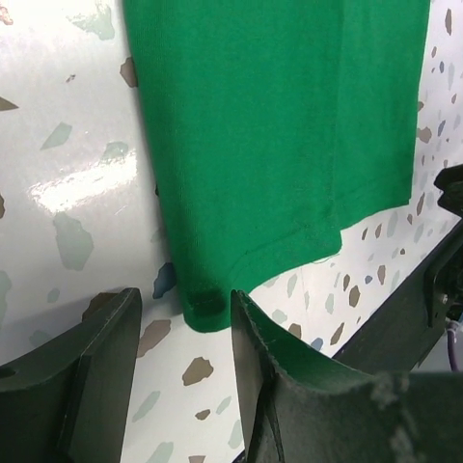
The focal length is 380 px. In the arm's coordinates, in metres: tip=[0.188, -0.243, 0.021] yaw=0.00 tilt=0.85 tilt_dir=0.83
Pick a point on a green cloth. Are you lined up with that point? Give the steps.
Green cloth: at (242, 79)
Going straight down, the gripper lands at: (162, 284)
Error right in the picture ≈ 0.038 m
Error up in the picture ≈ 0.084 m
Picture right, in the arm's axes = (cos(yaw), sin(yaw)) = (cos(0.00), sin(0.00)) = (1.000, 0.000)
Picture up, in the arm's axes = (-sin(yaw), cos(yaw)) = (0.000, 1.000)
Move = error right · picture right + error up · picture up = 0.038 · (1.000, 0.000) + 0.084 · (0.000, 1.000) = (0.038, 0.084) m
Target = tip + move = (0.188, -0.243) + (0.038, 0.084) = (0.226, -0.159) m
Distance to move = √(0.038² + 0.084²) = 0.092 m
Lined up (within 0.02 m)? 0.092 ≥ 0.02, so no
